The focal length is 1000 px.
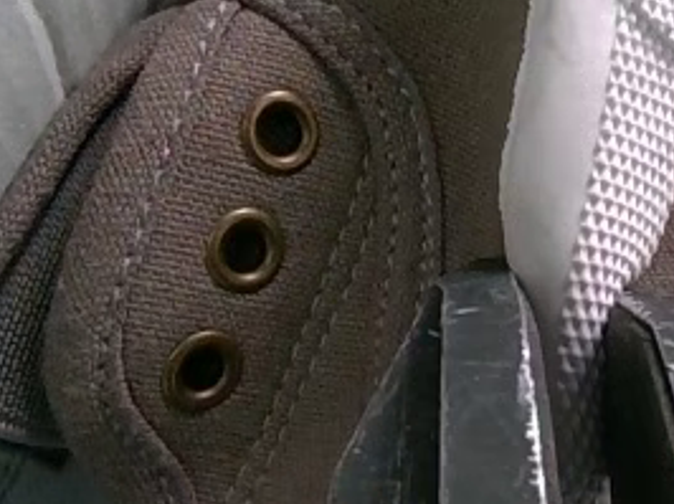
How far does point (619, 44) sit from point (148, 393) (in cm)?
5.8

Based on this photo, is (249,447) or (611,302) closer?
(611,302)

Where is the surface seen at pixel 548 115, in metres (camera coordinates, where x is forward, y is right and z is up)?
(0.088, 0.019, 0.012)

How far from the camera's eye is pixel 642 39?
0.088 m

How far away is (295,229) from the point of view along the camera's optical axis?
11.1cm

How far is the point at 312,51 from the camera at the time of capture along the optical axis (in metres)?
0.112

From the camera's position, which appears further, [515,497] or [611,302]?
[611,302]

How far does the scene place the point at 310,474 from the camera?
0.360ft

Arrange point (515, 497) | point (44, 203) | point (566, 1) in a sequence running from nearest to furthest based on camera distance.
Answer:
point (515, 497) < point (566, 1) < point (44, 203)

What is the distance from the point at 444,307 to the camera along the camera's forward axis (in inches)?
3.34

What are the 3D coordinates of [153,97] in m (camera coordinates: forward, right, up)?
(0.108, -0.019, 0.016)

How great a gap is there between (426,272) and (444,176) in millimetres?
11

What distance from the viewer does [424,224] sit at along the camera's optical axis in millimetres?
109

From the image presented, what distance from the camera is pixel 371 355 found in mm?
111

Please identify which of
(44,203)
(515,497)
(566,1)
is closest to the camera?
(515,497)

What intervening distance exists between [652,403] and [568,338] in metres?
0.015

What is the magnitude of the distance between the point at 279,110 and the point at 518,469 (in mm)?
58

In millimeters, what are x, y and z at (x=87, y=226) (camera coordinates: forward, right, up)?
(105, -25, 3)

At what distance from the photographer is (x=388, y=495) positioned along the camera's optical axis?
67mm

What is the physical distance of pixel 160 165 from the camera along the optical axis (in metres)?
0.106

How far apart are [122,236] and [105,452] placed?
0.022m

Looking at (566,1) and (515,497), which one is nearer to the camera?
(515,497)
